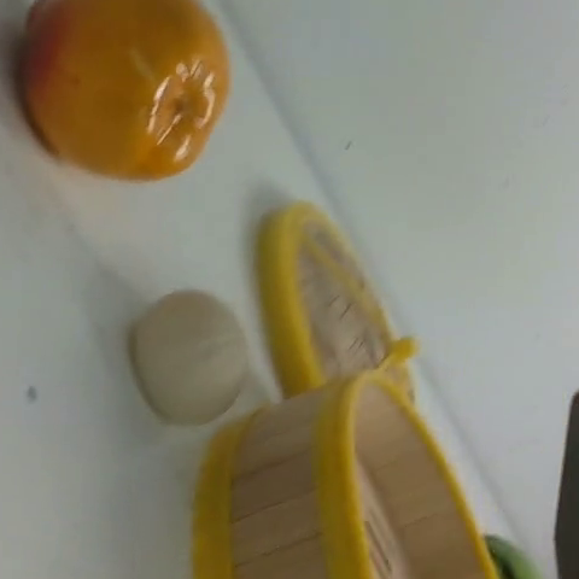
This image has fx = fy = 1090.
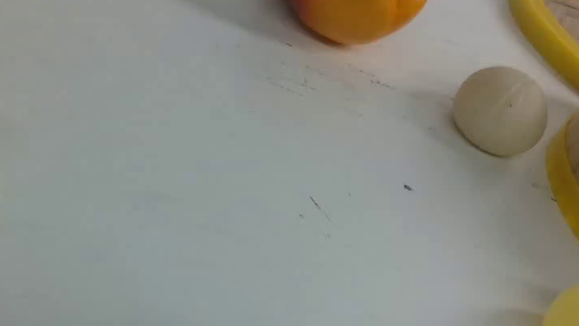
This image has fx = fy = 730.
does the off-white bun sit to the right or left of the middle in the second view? Right.
